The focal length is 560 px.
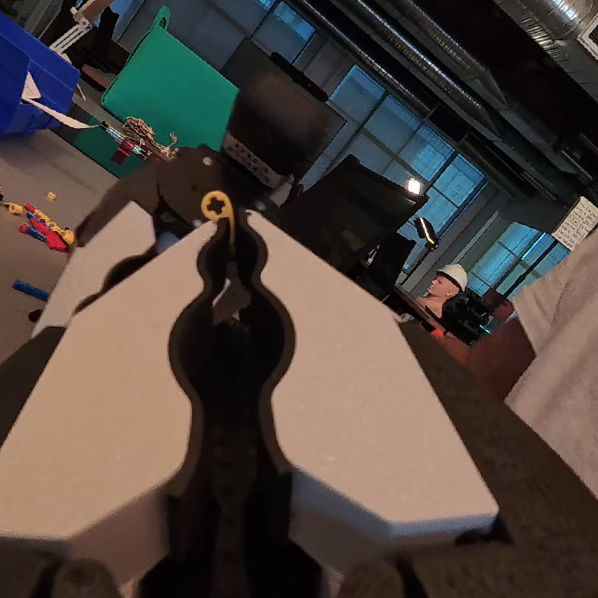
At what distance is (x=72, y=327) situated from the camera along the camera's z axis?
0.09m

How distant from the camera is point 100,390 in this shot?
80 mm

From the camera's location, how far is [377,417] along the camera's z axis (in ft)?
0.27

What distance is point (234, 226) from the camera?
0.452 feet

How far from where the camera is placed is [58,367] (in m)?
0.08

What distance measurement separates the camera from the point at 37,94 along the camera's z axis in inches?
25.65

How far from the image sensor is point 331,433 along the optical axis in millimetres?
78

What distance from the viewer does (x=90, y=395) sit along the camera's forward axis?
0.08 meters
